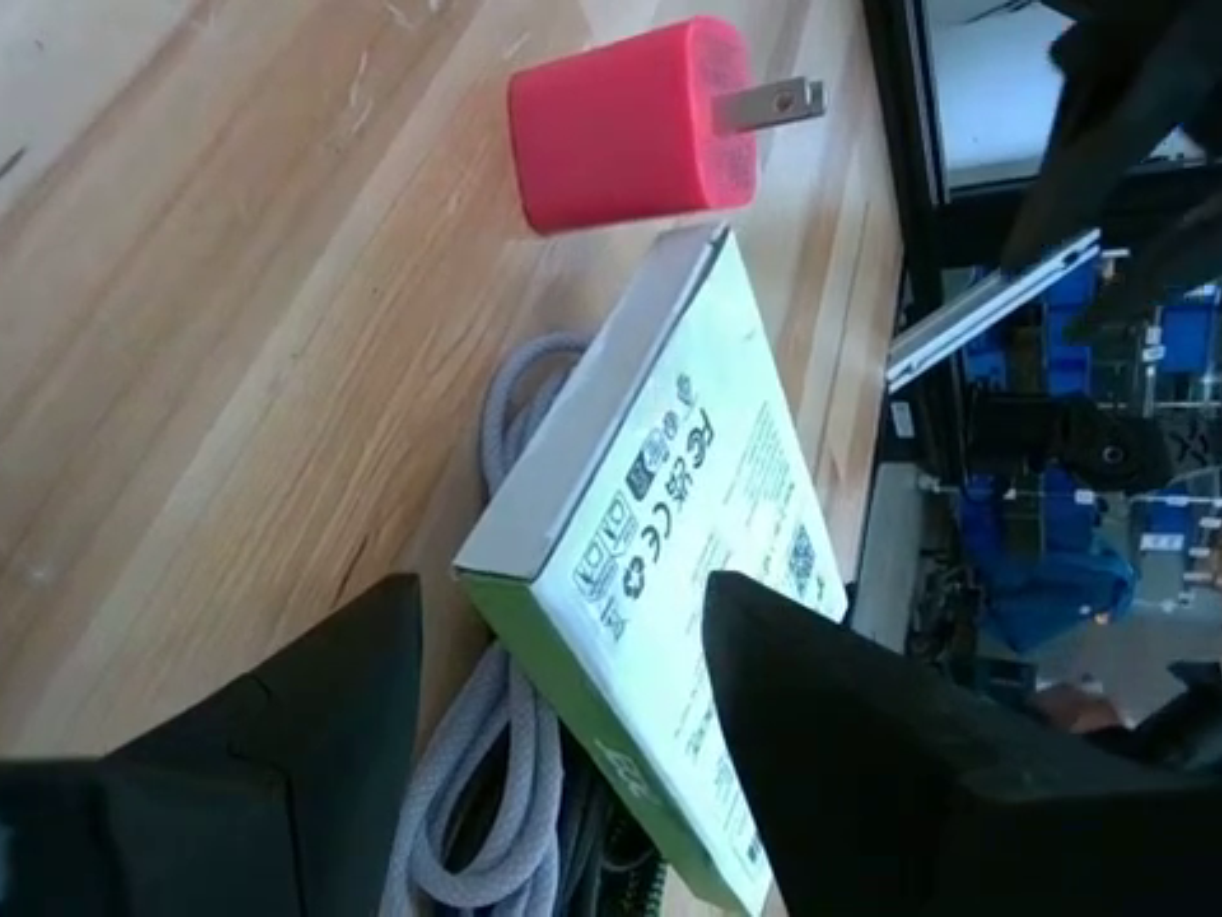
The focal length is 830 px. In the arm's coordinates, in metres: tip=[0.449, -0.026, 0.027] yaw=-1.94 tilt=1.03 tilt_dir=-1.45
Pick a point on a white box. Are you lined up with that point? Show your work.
White box: pixel (670, 513)
Where the gripper would land if lowered straight down: (555, 609)
Offset right in the image ≈ 0.030 m
Offset up in the image ≈ 0.014 m
Image right, in the arm's axes = (cos(yaw), sin(yaw)) = (cos(-1.94), sin(-1.94)) = (-0.361, -0.933)
Image up, in the arm's axes = (-sin(yaw), cos(yaw)) = (0.933, -0.361)
Move = offset right * image right + offset up * image up = 0.030 * (-0.361, -0.933) + 0.014 * (0.933, -0.361) = (0.002, -0.033) m
Target = tip + move = (0.449, -0.026) + (0.002, -0.033) = (0.451, -0.059) m
Distance to move = sqrt(0.002^2 + (-0.033)^2) = 0.033 m
Lined up (within 0.02 m)? 0.033 >= 0.02, so no
